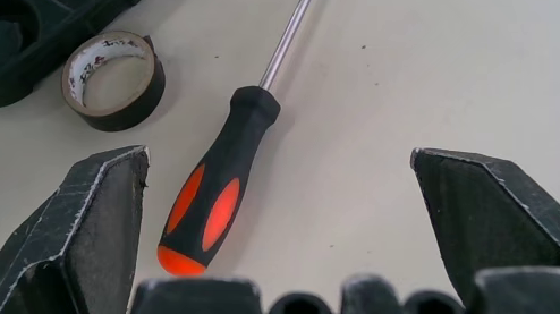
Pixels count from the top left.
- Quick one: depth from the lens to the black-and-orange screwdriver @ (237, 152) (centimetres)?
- Roughly 20.1cm from the viewpoint.
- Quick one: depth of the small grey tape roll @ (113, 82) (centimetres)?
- Roughly 23.6cm from the viewpoint.
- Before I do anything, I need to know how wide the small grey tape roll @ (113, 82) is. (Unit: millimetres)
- It measures about 50mm.
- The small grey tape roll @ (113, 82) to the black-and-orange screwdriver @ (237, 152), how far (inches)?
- 3.3in
